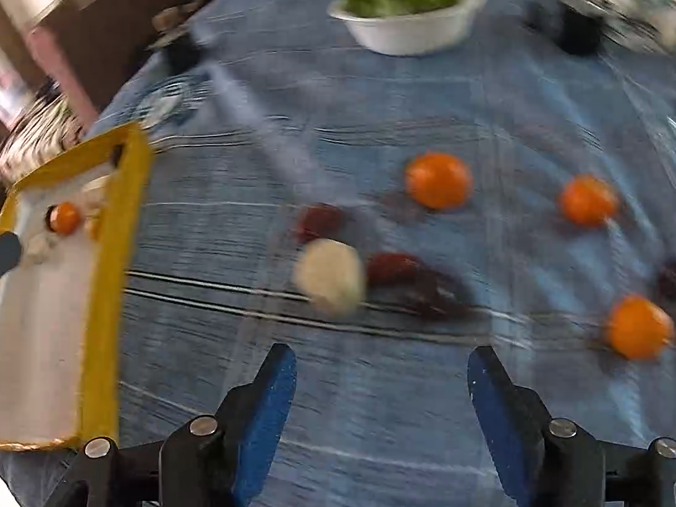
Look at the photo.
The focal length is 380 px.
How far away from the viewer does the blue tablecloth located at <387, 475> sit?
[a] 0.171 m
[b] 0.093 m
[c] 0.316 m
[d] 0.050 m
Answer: [a] 0.171 m
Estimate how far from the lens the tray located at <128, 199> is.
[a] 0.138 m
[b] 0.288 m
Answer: [b] 0.288 m
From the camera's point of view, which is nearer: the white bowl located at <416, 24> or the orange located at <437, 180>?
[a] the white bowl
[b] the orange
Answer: [b] the orange
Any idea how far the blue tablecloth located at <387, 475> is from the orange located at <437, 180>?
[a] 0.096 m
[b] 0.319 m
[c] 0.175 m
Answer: [c] 0.175 m
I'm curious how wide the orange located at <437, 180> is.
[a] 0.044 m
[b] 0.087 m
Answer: [a] 0.044 m
